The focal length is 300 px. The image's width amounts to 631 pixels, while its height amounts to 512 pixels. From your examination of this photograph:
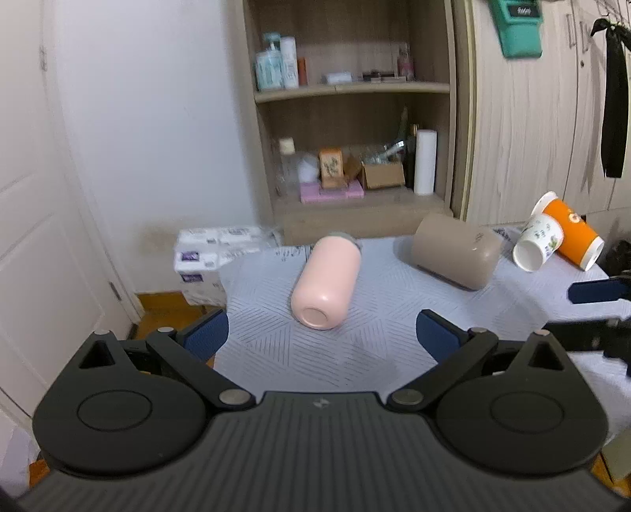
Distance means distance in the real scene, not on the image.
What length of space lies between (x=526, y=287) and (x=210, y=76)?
1.02 m

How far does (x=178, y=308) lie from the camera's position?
1.33m

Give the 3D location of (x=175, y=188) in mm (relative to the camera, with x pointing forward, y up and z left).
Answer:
(1028, 208, 552)

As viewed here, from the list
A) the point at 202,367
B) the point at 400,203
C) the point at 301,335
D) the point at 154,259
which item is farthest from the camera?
the point at 154,259

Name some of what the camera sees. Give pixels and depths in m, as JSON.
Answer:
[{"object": "orange paper cup", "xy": [572, 236], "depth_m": 0.330}, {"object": "white printed paper cup", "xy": [538, 242], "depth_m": 0.320}, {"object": "pink cup", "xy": [325, 281], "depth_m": 0.297}, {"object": "taupe cup", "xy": [454, 255], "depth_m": 0.318}, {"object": "grey patterned table", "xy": [316, 347], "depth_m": 0.288}]

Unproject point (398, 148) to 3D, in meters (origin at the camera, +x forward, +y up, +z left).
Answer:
(0.849, 0.290, -0.244)

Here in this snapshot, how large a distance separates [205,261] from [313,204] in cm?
36.3

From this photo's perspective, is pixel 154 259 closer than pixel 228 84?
No

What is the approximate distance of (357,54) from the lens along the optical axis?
75.7cm

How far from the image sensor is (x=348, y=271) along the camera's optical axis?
1.051 ft

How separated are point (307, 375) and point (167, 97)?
3.312 ft

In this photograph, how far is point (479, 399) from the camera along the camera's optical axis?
2.10 inches

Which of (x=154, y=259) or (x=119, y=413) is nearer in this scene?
(x=119, y=413)

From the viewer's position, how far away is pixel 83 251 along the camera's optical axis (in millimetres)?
933

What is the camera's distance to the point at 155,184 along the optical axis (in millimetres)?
1010

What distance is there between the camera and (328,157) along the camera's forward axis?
84.4 cm

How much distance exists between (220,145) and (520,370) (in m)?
1.05

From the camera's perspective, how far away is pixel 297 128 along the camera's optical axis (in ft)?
2.87
